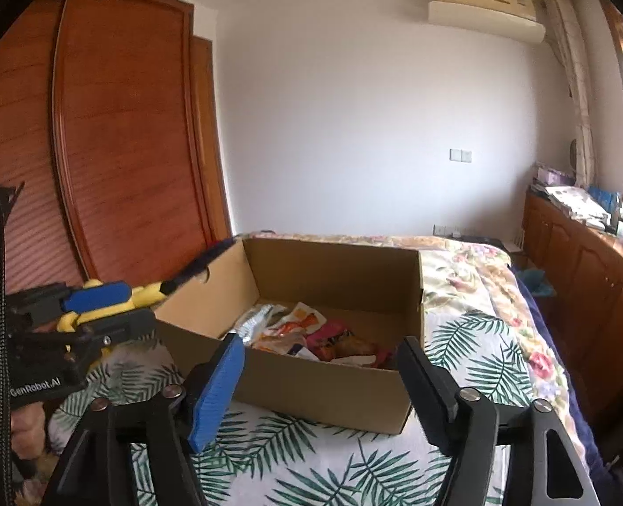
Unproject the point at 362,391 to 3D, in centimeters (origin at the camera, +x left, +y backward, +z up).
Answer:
(-4.5, -21.5, -12.2)

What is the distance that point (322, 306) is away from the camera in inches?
18.71

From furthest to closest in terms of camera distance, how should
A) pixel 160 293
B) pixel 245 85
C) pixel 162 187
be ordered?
1. pixel 245 85
2. pixel 162 187
3. pixel 160 293

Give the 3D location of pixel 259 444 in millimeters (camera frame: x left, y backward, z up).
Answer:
(60, -246, -213)

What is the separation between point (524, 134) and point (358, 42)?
1.386m

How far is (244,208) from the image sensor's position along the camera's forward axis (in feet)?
7.854

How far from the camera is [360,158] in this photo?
75.51 inches

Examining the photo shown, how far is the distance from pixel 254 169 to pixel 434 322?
209.8 cm

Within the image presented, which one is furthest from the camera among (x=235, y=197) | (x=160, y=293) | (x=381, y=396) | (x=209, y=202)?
(x=235, y=197)

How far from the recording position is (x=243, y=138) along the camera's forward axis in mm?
2101

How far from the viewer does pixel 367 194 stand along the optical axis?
6.625 ft

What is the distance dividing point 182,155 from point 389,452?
4.297ft

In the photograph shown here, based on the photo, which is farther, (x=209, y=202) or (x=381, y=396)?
(x=209, y=202)

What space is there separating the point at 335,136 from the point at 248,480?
2.040 m

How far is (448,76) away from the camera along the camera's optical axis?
143.8 cm

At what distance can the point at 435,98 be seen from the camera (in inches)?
61.02

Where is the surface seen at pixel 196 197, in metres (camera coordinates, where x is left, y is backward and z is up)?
(0.572, -1.248, 0.279)

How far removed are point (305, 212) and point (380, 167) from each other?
719 millimetres

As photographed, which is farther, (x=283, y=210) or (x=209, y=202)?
(x=283, y=210)

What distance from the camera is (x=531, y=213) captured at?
150.3 centimetres

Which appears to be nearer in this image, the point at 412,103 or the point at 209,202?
the point at 209,202

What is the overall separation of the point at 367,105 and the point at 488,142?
933 millimetres

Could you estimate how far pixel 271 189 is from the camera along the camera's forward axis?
2.243m
